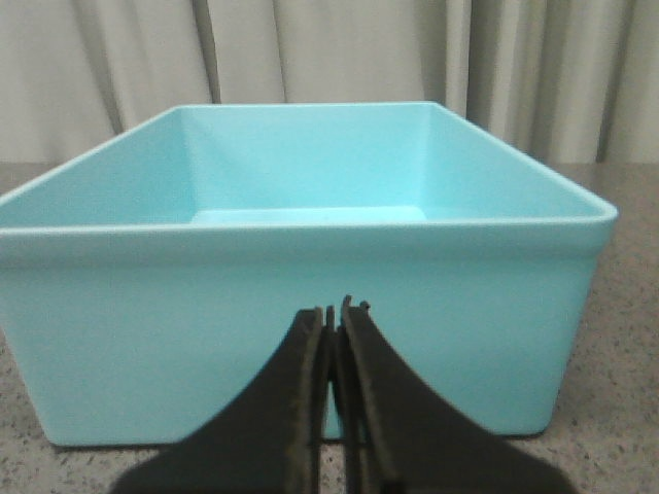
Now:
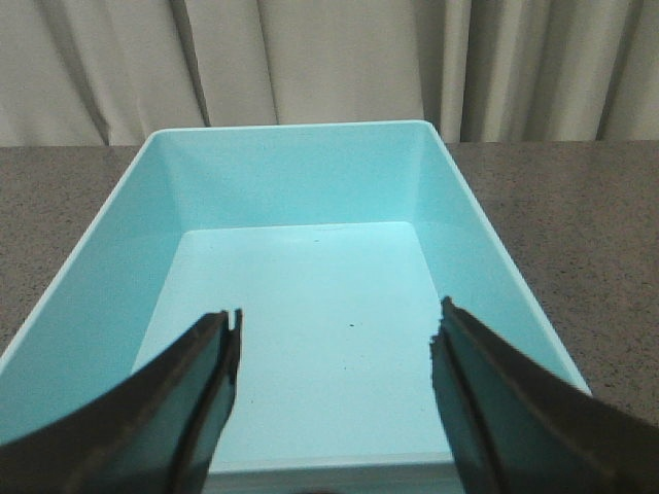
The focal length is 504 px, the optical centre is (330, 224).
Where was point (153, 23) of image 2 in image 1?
[180, 39]
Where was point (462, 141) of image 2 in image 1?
hidden
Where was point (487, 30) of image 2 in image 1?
[488, 53]
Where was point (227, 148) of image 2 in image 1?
[243, 125]
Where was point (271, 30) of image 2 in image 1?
[287, 50]
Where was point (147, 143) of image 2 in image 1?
[166, 113]
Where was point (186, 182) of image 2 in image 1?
[202, 159]
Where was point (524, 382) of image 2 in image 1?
on the gripper
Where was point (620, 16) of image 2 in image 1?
[611, 40]
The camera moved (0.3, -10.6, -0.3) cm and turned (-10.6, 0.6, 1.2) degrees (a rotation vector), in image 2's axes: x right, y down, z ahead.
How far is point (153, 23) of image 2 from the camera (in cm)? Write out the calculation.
In image 1: (180, 39)
Lens distortion: small
Corrected for the turn = (180, 39) rotated by (10.6, -0.6, -1.2) degrees = (155, -73)
Disparity in y = -73 - 23 = -96 px
Pixels from centre = -73 - 224 = -297 px
Depth = (focal length · move down - pixels from centre · move ahead) / disparity = (504 · (-10.6) - (-297) · (-0.3)) / (-96) = (-5342.4 - 89.1) / (-96) = -5431.5 / (-96) = 56.6 cm
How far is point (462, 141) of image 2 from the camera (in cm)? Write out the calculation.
In image 1: hidden, so can't triangulate
Estimated depth ≈ 67.7 cm
